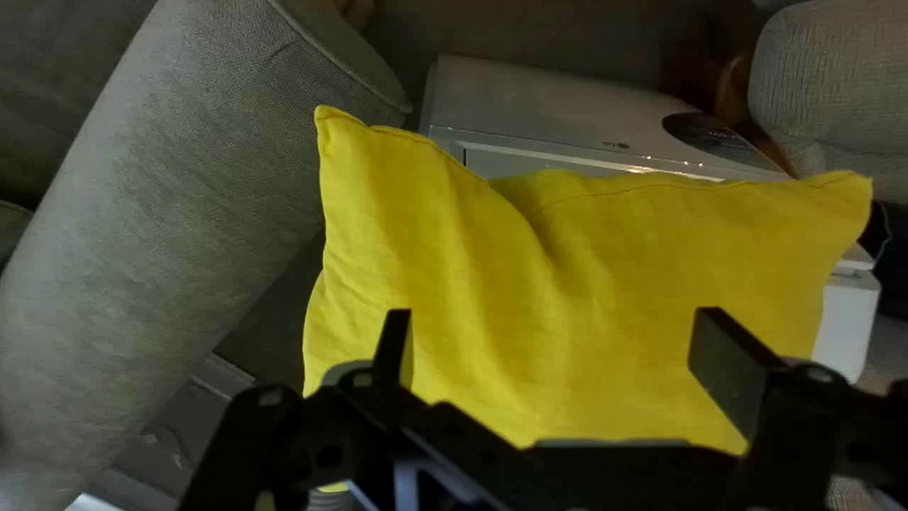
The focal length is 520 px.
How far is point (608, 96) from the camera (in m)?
0.937
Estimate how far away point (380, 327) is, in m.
0.323
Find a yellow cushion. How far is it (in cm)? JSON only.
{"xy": [553, 267], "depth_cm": 31.8}
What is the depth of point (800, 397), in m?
0.107
